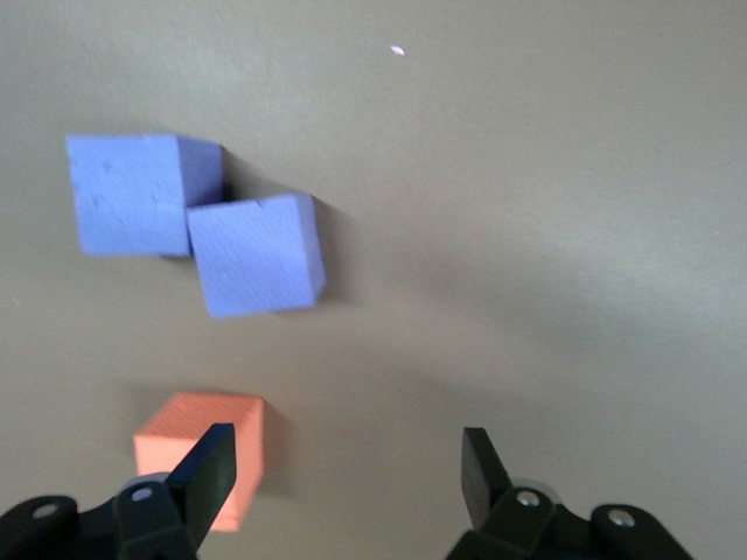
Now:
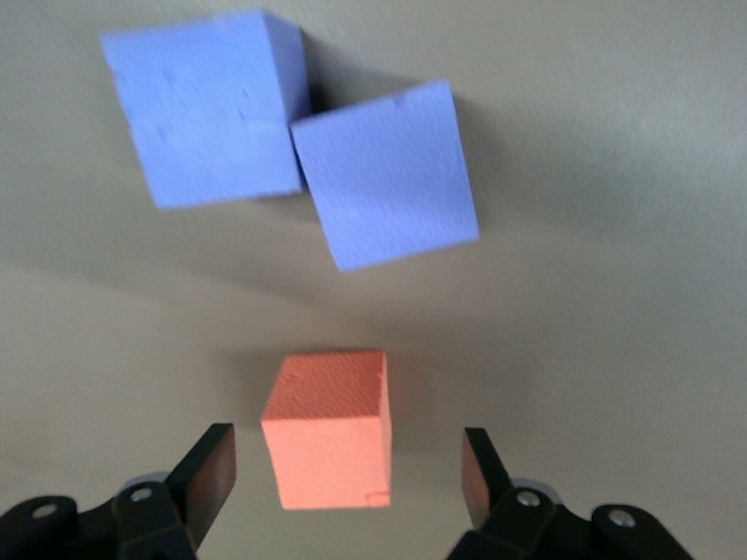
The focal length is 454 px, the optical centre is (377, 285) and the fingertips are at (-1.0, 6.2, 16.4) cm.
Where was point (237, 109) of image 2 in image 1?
[151, 193]
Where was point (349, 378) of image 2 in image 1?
[223, 414]
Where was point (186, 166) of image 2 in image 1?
[108, 227]
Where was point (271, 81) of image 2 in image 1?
[176, 178]
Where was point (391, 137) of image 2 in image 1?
[254, 226]
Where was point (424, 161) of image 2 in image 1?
[276, 245]
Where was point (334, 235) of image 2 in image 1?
[208, 290]
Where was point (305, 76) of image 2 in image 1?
[218, 177]
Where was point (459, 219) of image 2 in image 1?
[297, 289]
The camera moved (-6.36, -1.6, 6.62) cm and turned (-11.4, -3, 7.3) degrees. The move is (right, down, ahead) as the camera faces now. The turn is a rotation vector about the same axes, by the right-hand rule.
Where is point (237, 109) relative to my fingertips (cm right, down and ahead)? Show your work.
Same point in image 1: (151, 193)
Lens distortion: small
With the camera's turn undone = (151, 193) rotated by (11.4, 3, -7.3) degrees = (153, 127)
Parallax in x = 153 - 237 = -84 px
Pixels from centre = 153 - 377 = -224 px
Depth = (focal length * move right - pixels from centre * move ahead) / parallax = (454 * (-6.36) - (-224) * 6.62) / (-84) = (-2887.44 - (-1482.88)) / (-84) = -1404.56 / (-84) = 16.7 cm
Right of the camera = (x - centre x) * depth / focal length = (237 - 377) * 16.7 / 454 = -5.1 cm
Down from the camera = (y - centre y) * depth / focal length = (109 - 285) * 16.7 / 454 = -6.5 cm
Offset = (right, down, depth) - fingertips = (-5.1, -6.5, 16.7) - (-1.0, 6.2, 16.4) = (-4.1, -12.7, 0.3) cm
Between the fingers? no
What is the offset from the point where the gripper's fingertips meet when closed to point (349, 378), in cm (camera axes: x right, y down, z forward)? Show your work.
Same point in image 1: (223, 414)
Lens distortion: small
With the camera's turn undone = (223, 414) rotated by (11.4, 3, -7.3) degrees = (265, 335)
Parallax in x = 265 - 349 = -84 px
Pixels from centre = 265 - 377 = -112 px
Depth = (focal length * move right - pixels from centre * move ahead) / parallax = (454 * (-6.36) - (-112) * 6.62) / (-84) = (-2887.44 - (-741.44)) / (-84) = -2146 / (-84) = 25.5 cm
Right of the camera = (x - centre x) * depth / focal length = (349 - 377) * 25.5 / 454 = -1.6 cm
Down from the camera = (y - centre y) * depth / focal length = (378 - 285) * 25.5 / 454 = 5.2 cm
Offset = (right, down, depth) - fingertips = (-1.6, 5.2, 25.5) - (-1.0, 6.2, 16.4) = (-0.6, -1.0, 9.1) cm
Between the fingers? no
